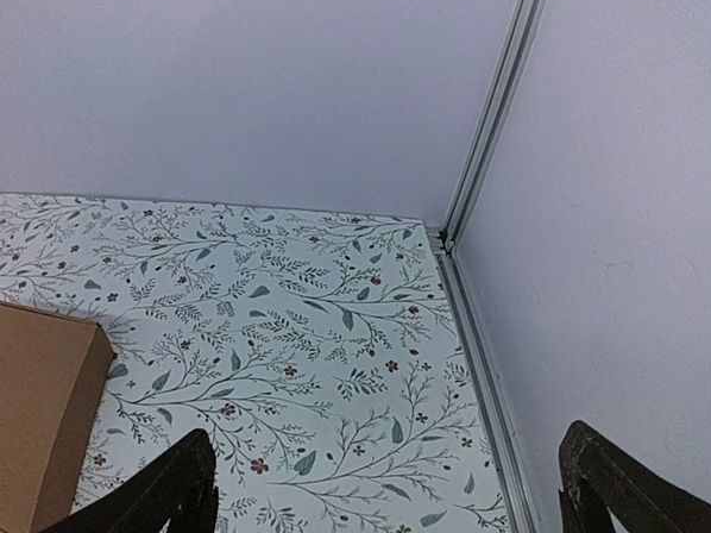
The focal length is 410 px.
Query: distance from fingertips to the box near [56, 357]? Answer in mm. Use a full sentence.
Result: The distance from the fingertips to the box near [56, 357] is 433 mm.
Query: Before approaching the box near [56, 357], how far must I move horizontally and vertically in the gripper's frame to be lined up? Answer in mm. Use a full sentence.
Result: The alignment correction needed for the box near [56, 357] in the gripper's frame is 354 mm left and 162 mm down.
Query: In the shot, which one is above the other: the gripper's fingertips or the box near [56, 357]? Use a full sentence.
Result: In the shot, the box near [56, 357] is above the gripper's fingertips.
